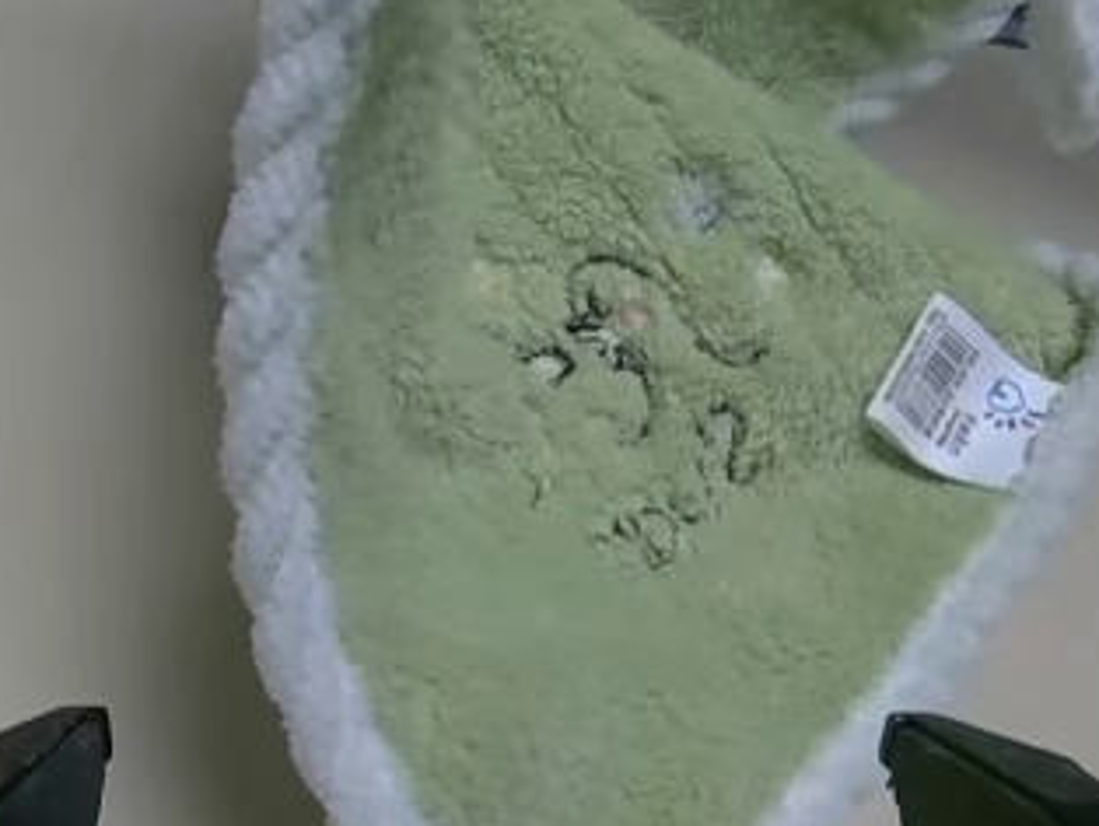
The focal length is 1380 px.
A gripper closing on the small white label needs an opening of about 1 inch.
In this photo, of the small white label and the green towel, the one closer to the camera is the green towel.
From the green towel at x=512, y=670 to the small white label at x=964, y=407 it is 4 inches.
